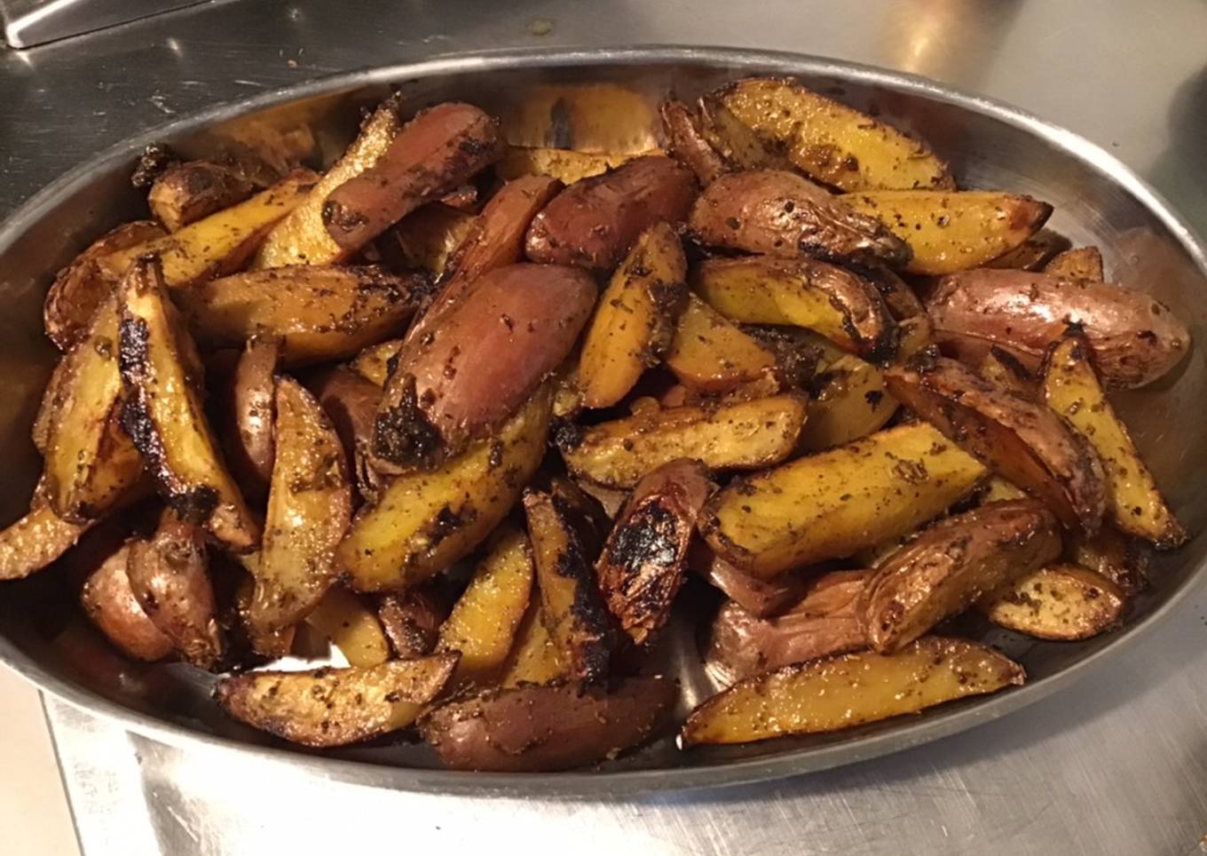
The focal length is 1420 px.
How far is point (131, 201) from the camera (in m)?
0.41
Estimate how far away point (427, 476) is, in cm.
34.1
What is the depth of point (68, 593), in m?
0.37
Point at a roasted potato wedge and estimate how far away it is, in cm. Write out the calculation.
Position in the image: (848, 692)
Endpoints: (684, 725), (1020, 665)
Apparent size = sqrt((1020 - 684)^2 + (725 - 665)^2) = 341 px
Actual size ≈ 8.3 cm
Depth = focal length * actual size / apparent size = 1420 * 8.3 / 341 = 34.6 cm
